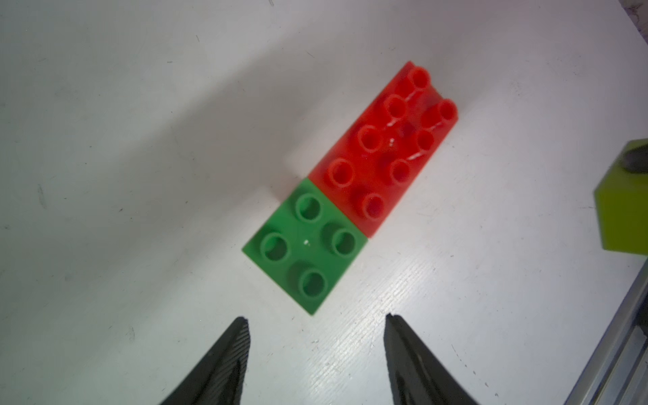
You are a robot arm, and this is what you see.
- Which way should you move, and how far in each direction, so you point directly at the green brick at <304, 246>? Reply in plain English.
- The in-plane displacement between the gripper axis and the green brick at <304, 246> amounts to 0.5 cm to the left and 4.1 cm up.
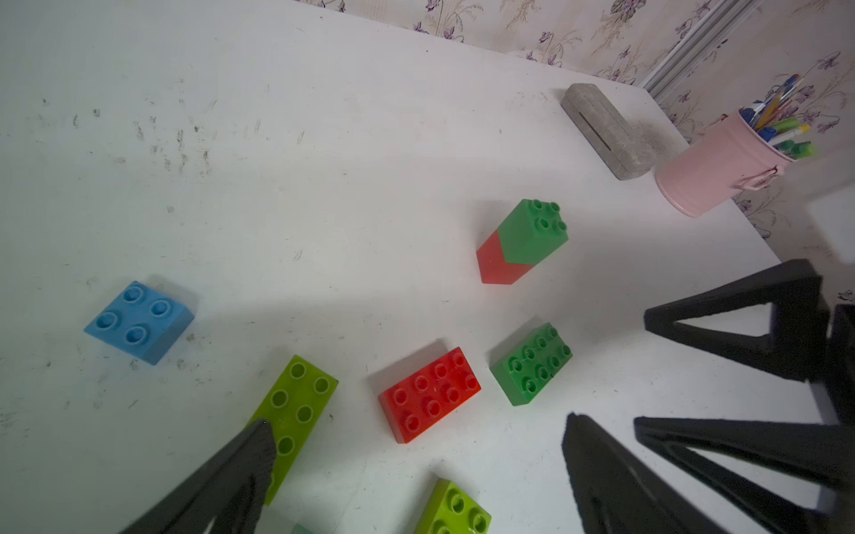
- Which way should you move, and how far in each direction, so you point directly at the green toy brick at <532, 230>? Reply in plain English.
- The in-plane displacement between the gripper axis and the green toy brick at <532, 230> amounts to 7.9 cm to the right and 1.0 cm up.
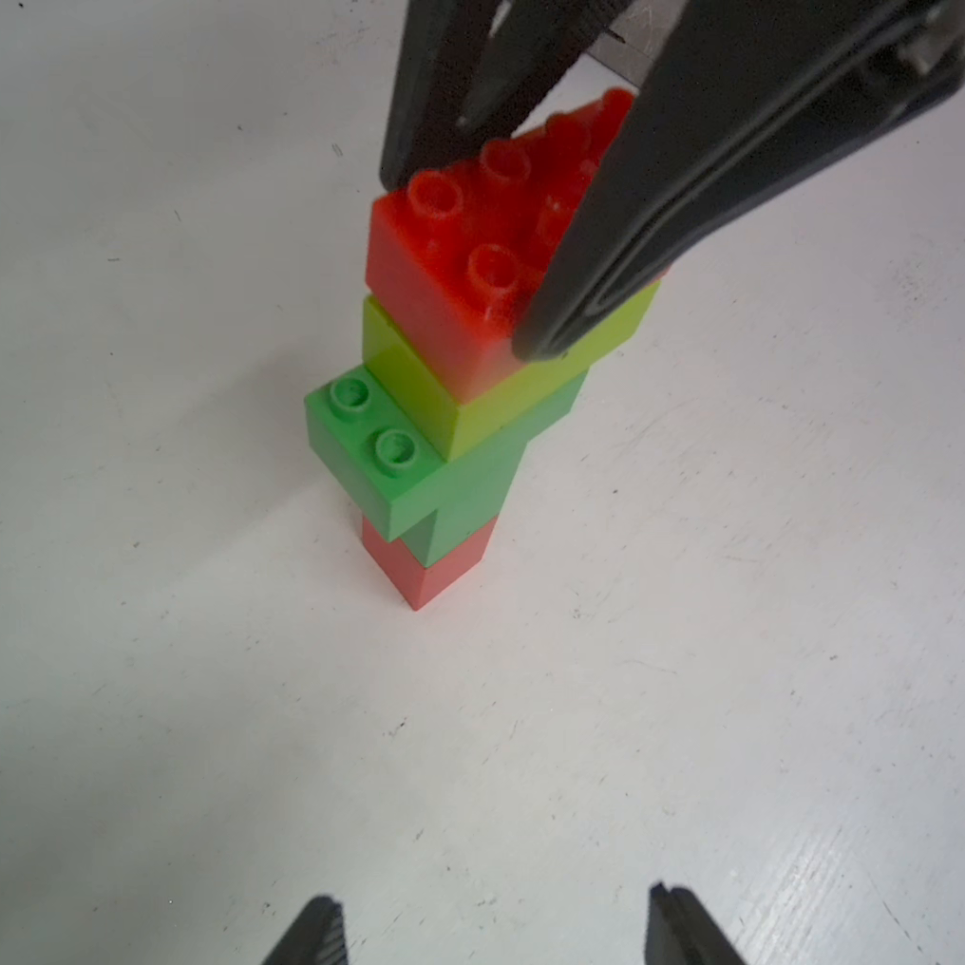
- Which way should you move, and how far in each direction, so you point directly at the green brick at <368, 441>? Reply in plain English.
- The in-plane displacement between the gripper axis and the green brick at <368, 441> amounts to 3.1 cm to the left and 4.6 cm up.
